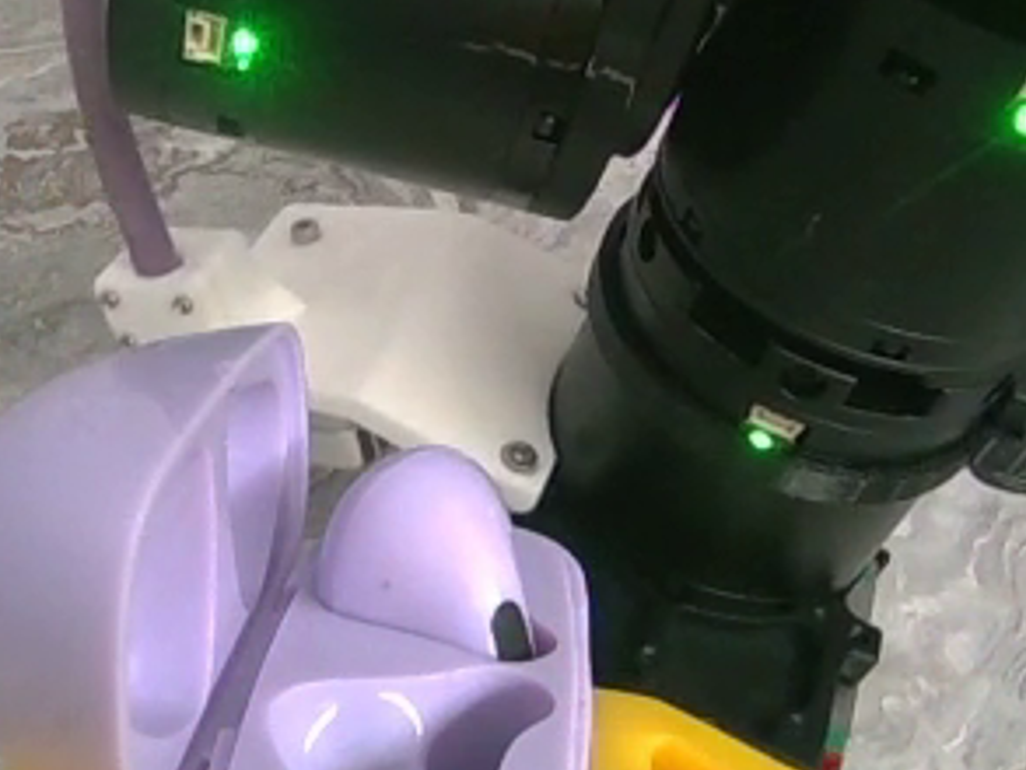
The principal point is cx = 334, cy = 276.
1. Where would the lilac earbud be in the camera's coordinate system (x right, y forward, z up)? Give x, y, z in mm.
(5, 84, -17)
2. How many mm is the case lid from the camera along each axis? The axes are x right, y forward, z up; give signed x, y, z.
(-11, 68, -12)
